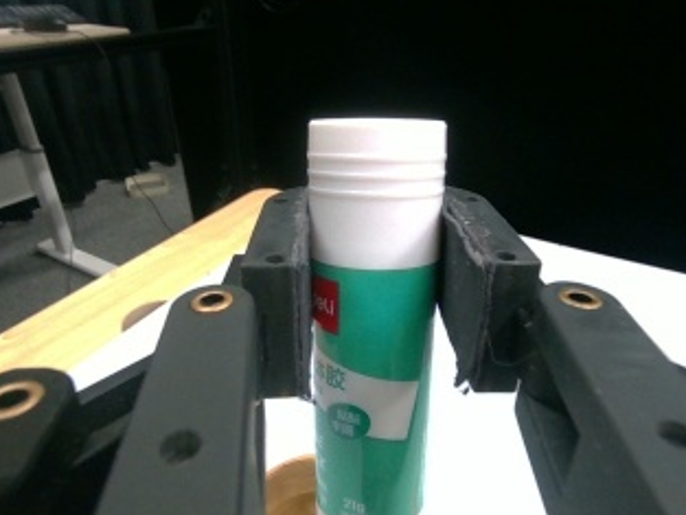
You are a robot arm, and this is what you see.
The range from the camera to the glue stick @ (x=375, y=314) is 9 cm.
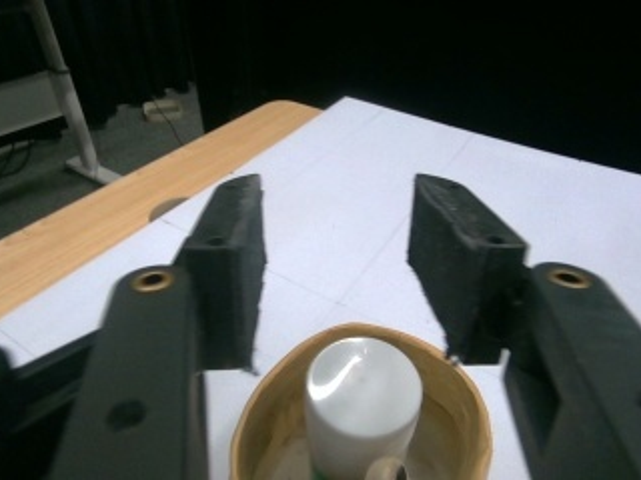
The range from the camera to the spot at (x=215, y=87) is 127 cm.
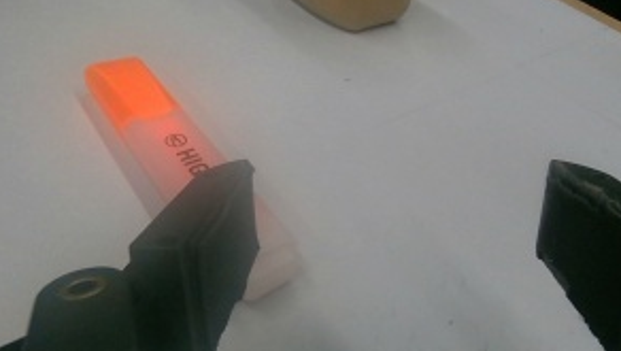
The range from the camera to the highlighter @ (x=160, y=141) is 16 cm.
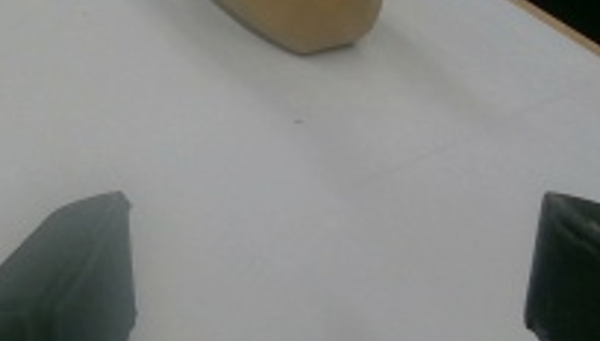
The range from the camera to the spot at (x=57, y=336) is 7 cm.
